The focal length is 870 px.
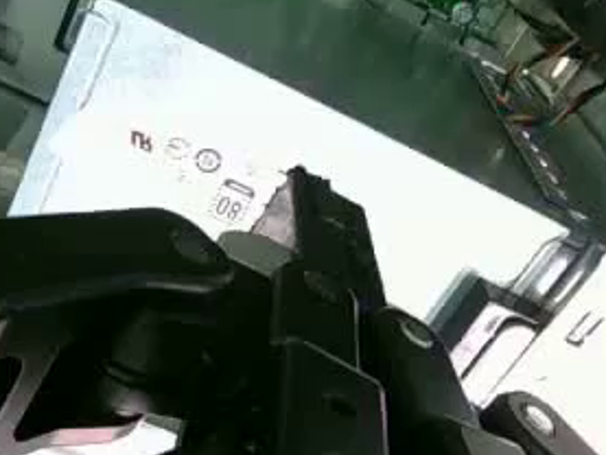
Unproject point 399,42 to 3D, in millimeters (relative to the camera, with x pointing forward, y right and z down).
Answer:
(320, 34, -66)

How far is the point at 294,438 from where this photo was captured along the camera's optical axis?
8.5cm

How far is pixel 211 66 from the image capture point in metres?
0.208

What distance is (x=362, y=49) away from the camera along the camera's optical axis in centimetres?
28.2

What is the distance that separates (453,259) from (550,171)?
0.053 m

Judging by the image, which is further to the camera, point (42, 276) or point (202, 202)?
point (202, 202)

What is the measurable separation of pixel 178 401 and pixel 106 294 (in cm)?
2.0

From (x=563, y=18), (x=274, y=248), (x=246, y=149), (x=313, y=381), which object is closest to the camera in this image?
(x=313, y=381)

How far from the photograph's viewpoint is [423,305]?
0.240 m

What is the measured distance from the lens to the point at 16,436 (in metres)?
0.102

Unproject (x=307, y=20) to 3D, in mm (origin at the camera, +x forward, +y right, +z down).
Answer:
(276, 1, -64)

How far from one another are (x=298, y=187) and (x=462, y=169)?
78 mm

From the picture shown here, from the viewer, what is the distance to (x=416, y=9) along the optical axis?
35.4 centimetres

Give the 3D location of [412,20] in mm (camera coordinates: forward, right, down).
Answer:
(359, 44, -83)

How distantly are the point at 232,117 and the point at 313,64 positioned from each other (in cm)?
3.6

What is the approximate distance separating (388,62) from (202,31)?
0.287ft

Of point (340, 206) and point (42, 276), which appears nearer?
point (42, 276)

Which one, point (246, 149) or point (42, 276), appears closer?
point (42, 276)

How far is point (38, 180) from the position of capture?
0.725ft

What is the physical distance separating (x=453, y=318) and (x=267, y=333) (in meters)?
0.137

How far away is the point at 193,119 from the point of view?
8.43 inches

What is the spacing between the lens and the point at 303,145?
0.715 ft

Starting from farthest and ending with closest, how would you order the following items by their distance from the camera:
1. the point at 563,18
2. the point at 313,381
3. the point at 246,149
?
the point at 563,18
the point at 246,149
the point at 313,381
